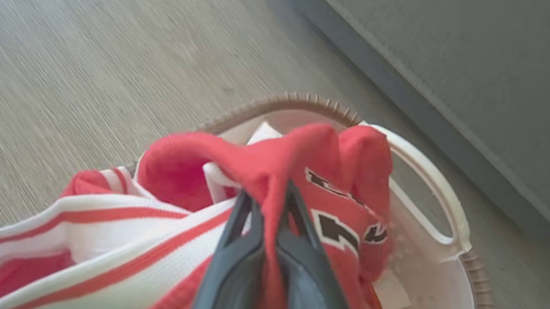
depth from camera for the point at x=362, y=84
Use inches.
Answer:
The camera sees the point at x=362, y=84 at a depth of 19.7 inches.
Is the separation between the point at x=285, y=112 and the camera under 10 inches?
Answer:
nope
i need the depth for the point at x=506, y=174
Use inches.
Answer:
Measured from the camera, the point at x=506, y=174 is 13.5 inches away.
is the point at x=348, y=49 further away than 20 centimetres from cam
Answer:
yep
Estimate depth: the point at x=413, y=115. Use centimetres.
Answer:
Looking through the camera, the point at x=413, y=115 is about 39.6 centimetres away.
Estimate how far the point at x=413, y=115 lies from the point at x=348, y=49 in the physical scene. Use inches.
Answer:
The segment joining the point at x=348, y=49 and the point at x=413, y=115 has a length of 4.0 inches.
